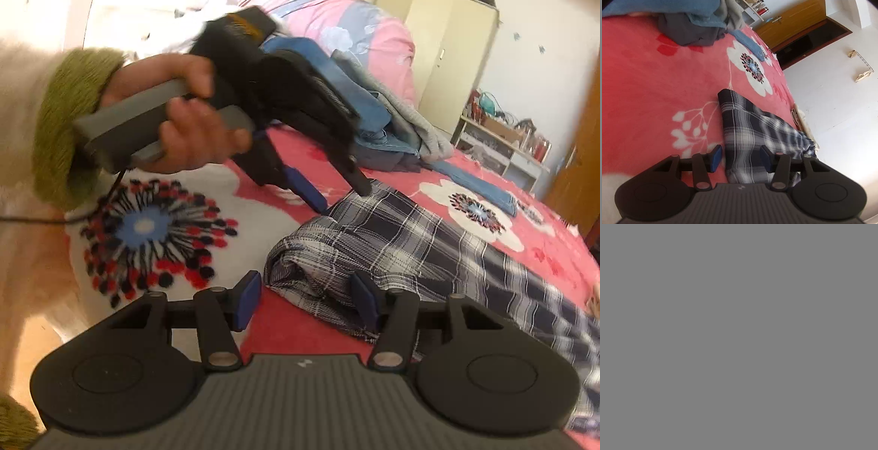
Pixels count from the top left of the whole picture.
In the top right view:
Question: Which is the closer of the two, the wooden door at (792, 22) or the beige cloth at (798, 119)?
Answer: That's the beige cloth.

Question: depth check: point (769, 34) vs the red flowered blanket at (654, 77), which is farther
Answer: Point (769, 34).

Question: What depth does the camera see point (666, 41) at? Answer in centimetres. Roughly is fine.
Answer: About 16 centimetres.

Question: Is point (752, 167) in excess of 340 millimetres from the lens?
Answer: no

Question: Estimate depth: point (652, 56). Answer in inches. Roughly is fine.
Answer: Somewhere near 5 inches.

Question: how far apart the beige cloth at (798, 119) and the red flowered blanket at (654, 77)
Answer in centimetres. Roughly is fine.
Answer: I get 61 centimetres.

